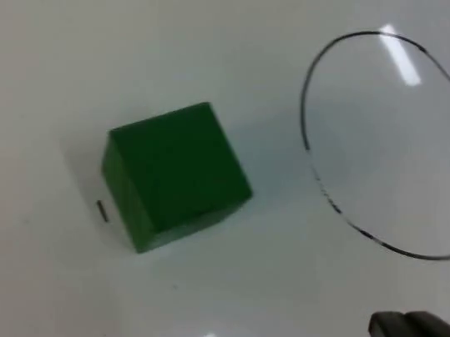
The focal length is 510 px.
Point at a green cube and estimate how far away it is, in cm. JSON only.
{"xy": [175, 174], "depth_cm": 21.9}
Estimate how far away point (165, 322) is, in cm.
25.2
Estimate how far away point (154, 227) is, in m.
0.211
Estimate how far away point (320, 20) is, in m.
0.343
